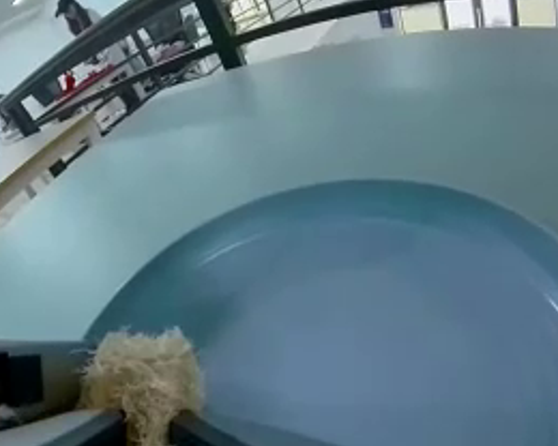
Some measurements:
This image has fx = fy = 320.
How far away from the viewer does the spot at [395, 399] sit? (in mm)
Roughly 129 mm.
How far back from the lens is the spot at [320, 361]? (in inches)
Maybe 5.9 in.
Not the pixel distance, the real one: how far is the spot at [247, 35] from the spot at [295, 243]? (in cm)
I'd say 81.8 cm.
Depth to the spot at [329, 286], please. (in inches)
About 7.1 in.
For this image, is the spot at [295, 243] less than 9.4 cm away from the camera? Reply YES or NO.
NO
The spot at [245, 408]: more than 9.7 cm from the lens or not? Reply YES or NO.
YES
